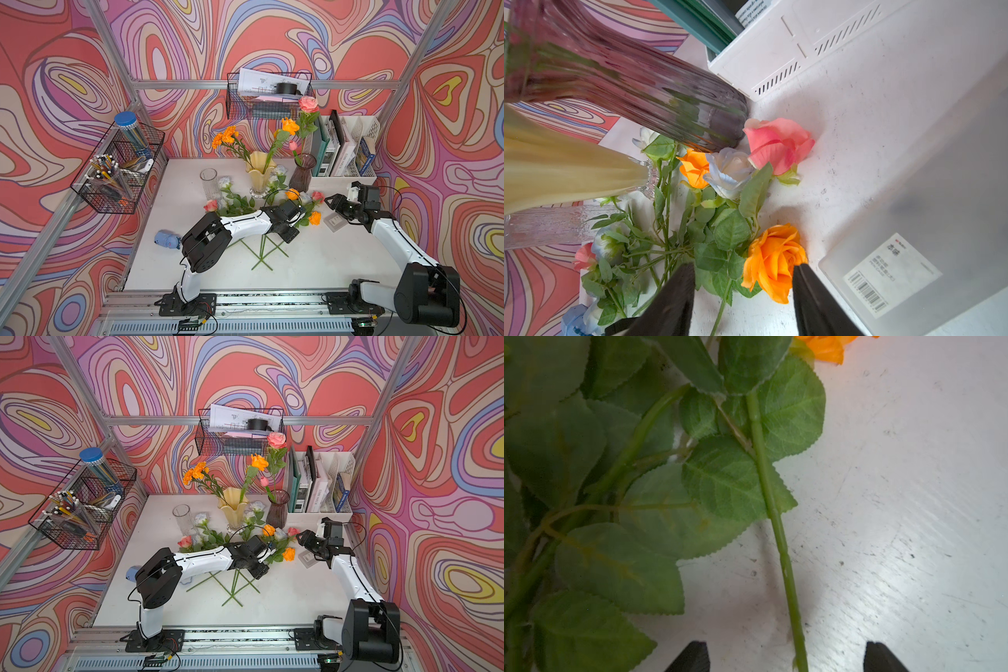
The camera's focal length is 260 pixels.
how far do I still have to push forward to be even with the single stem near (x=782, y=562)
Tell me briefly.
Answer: Roughly 4.0 centimeters ahead of the tips.
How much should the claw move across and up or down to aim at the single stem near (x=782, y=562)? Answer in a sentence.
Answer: You'd go 0.0 centimeters to the left and 0.9 centimeters up.
